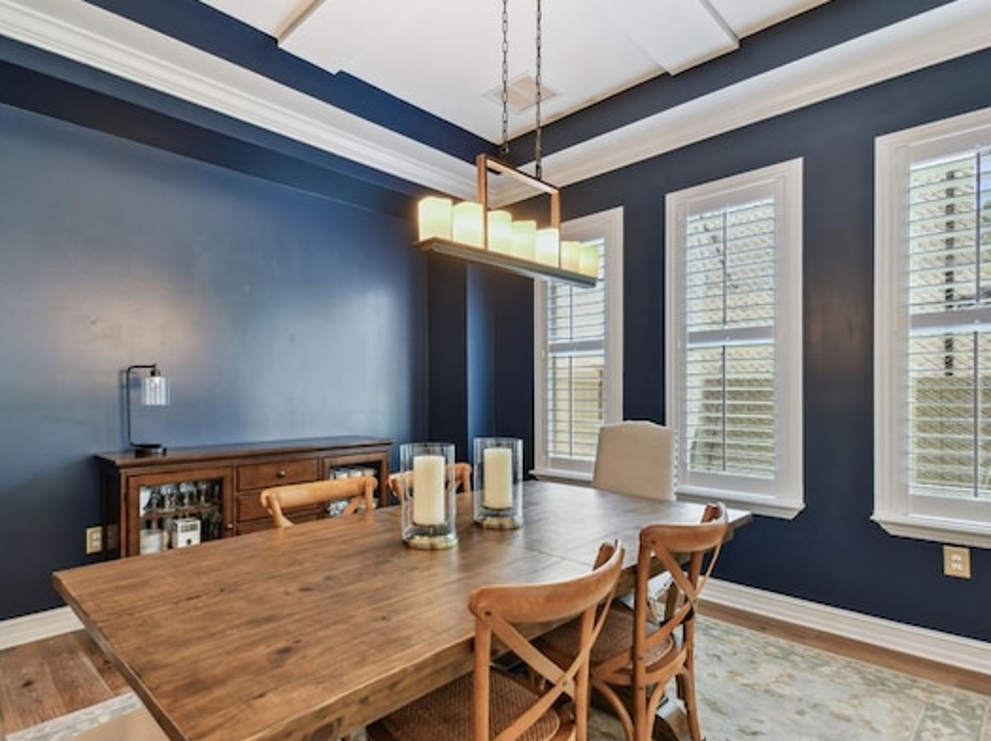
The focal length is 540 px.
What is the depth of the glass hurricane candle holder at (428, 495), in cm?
164.0
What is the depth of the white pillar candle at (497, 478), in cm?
189.9
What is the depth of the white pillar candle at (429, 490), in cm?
163.4
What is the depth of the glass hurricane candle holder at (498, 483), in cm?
190.3
